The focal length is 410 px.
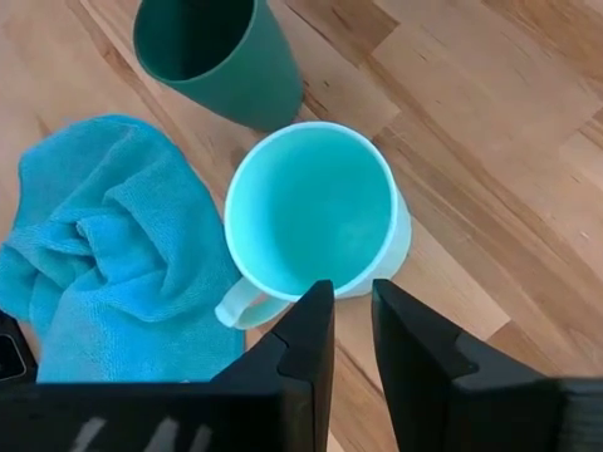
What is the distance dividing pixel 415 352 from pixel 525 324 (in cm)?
19.9

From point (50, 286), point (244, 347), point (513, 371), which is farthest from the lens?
point (50, 286)

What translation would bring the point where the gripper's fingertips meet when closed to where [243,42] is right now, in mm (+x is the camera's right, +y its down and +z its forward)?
(-44, -112, 99)

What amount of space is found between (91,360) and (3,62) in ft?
1.158

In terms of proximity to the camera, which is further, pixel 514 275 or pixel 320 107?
pixel 320 107

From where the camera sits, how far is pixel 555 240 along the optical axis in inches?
9.20

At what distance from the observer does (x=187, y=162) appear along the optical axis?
1.104 ft

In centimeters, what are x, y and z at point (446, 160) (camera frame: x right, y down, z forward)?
(9.5, -4.3, 26.3)

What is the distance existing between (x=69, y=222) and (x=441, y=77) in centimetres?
30.1

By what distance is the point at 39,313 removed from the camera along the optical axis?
33.2 centimetres

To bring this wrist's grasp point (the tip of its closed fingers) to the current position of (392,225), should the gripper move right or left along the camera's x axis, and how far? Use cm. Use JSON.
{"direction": "right", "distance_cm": 2.5}

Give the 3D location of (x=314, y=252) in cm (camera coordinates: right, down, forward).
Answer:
(0.9, 1.9, 28.1)

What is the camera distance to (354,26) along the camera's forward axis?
0.303 metres

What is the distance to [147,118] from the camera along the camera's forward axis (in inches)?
14.17

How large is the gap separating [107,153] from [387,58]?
0.782ft

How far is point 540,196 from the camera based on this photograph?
240 mm

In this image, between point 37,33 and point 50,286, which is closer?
point 50,286

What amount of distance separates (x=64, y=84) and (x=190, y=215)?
8.56 inches

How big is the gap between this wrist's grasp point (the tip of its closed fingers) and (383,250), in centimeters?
7.2

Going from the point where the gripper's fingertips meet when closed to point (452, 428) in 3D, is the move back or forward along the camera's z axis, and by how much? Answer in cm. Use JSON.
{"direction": "back", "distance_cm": 5.2}

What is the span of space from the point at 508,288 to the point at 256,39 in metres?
0.202

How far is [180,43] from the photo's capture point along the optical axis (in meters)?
0.262

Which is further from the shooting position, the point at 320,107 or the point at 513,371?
the point at 320,107

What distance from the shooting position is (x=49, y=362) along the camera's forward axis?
1.020ft

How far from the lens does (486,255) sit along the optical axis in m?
0.246

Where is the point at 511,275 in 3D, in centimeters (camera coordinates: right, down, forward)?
(12.6, 3.0, 23.9)

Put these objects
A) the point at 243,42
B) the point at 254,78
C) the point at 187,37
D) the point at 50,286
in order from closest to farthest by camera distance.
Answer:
the point at 243,42 → the point at 254,78 → the point at 187,37 → the point at 50,286
